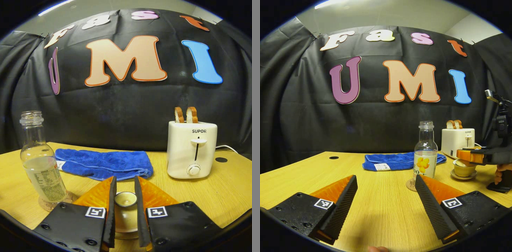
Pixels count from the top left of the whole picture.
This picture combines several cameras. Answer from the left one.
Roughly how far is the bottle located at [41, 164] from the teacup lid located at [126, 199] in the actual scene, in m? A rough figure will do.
~0.13 m
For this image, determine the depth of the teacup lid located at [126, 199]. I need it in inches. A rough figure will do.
~4 in
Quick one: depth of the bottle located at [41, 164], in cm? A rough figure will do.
~12 cm
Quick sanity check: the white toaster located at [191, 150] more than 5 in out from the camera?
yes
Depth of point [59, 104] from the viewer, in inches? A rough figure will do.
~22 in
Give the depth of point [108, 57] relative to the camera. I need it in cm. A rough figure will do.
~45 cm
